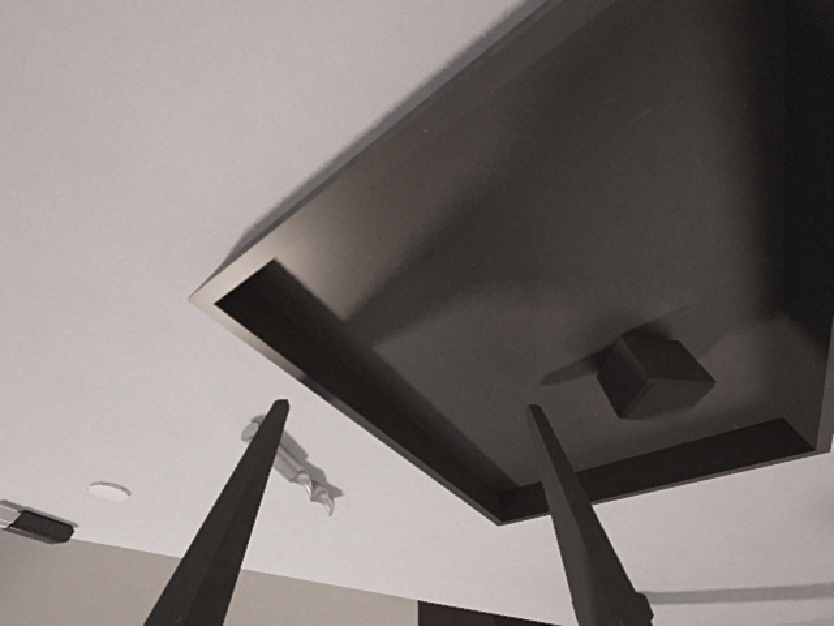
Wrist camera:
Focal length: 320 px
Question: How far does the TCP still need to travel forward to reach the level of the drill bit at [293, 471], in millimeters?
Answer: 6 mm

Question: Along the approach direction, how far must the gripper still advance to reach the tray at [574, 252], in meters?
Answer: 0.010 m

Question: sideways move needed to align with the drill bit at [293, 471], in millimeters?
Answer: left: 70 mm

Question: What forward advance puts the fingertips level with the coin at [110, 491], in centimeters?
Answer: 1.4 cm

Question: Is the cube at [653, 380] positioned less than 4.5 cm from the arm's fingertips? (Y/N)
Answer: N

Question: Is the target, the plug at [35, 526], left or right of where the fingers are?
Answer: left

